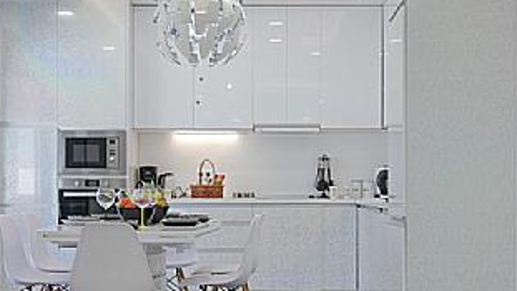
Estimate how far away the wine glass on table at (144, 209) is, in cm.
607.0
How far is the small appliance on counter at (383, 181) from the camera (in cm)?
944.5
